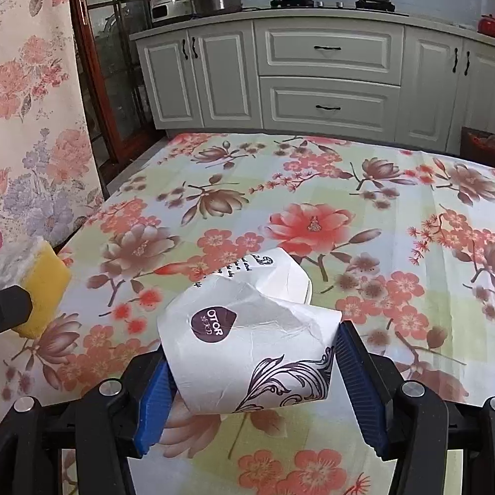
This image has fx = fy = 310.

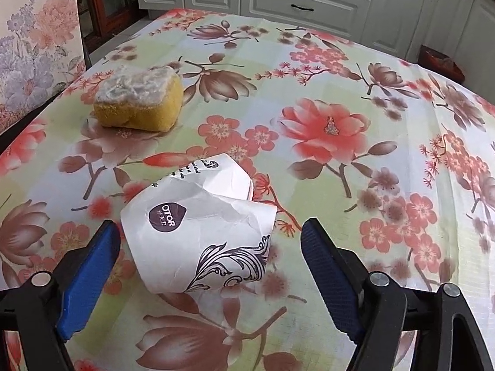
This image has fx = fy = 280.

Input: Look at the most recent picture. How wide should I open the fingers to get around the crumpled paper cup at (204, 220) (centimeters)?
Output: Around 6.6cm across.
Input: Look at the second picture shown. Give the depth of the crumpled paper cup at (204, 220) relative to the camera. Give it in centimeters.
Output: I'd say 10.9cm.
